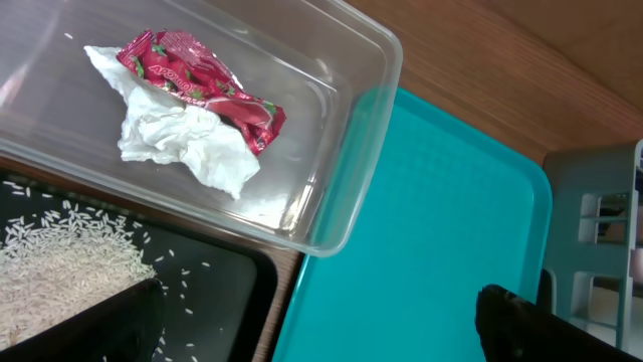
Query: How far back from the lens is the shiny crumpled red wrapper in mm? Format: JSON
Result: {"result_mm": 263}
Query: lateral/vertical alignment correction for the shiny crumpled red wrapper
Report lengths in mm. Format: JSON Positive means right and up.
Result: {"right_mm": -97, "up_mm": 26}
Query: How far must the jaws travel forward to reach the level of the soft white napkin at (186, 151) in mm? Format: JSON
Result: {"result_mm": 178}
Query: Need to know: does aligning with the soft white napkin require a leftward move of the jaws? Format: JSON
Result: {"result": true}
